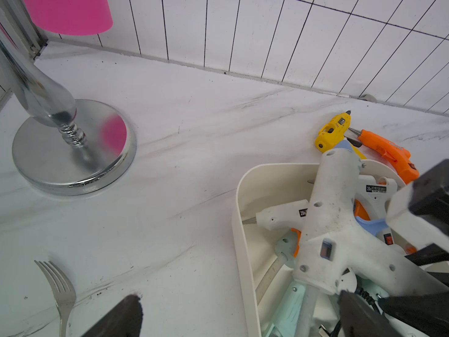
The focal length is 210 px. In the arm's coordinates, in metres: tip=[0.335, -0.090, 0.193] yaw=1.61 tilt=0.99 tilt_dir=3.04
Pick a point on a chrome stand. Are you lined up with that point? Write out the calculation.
Chrome stand: pixel (35, 159)
Spot straight below the gripper: (201, 303)
Offset right in the image ≈ -0.227 m
Offset up in the image ≈ 0.153 m
Image right, in the arm's axes = (cos(yaw), sin(yaw)) = (cos(1.61), sin(1.61)) = (-0.039, 0.999)
Image up, in the arm's axes = (-sin(yaw), cos(yaw)) = (-0.999, -0.039)
Move = offset right × image right + offset up × image up = -0.227 × (-0.039, 0.999) + 0.153 × (-0.999, -0.039) = (-0.144, -0.233) m
New position = tip + move = (0.335, -0.090) + (-0.144, -0.233) = (0.191, -0.323) m
Distance to move = √((-0.144)² + (-0.233)²) = 0.274 m
Lined up (within 0.02 m)? 0.274 ≥ 0.02, so no
